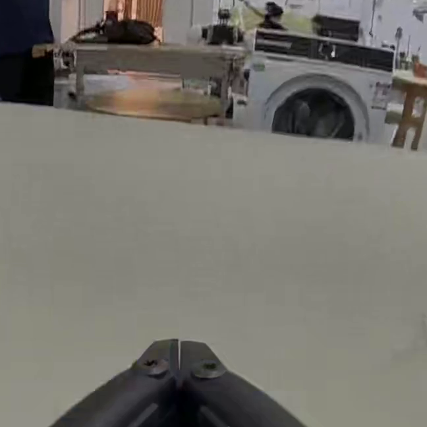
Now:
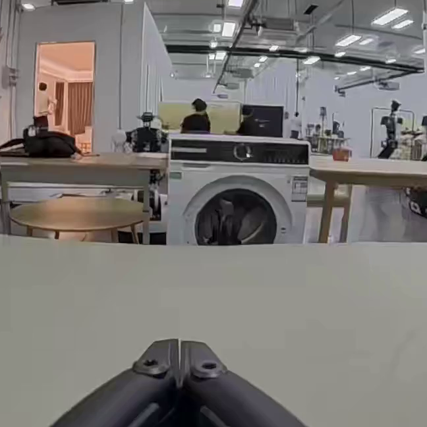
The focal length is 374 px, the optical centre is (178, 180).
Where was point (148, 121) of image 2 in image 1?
[225, 19]
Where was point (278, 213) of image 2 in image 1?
[357, 117]
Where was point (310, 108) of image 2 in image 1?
[385, 28]
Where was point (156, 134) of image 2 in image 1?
[233, 32]
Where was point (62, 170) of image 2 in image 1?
[142, 56]
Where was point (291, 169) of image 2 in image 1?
[374, 73]
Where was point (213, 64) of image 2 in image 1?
out of view
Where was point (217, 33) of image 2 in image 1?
out of view
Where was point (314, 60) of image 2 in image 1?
out of view
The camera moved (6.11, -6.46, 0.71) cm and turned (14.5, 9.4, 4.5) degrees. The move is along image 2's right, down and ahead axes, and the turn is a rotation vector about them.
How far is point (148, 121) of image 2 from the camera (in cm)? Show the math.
In image 1: (225, 19)
Lens distortion: too large to triangulate
Depth by eye ≈ 299.5 cm
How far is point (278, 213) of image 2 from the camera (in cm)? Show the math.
In image 1: (357, 117)
Lens distortion: too large to triangulate
Depth by eye ≈ 152.1 cm
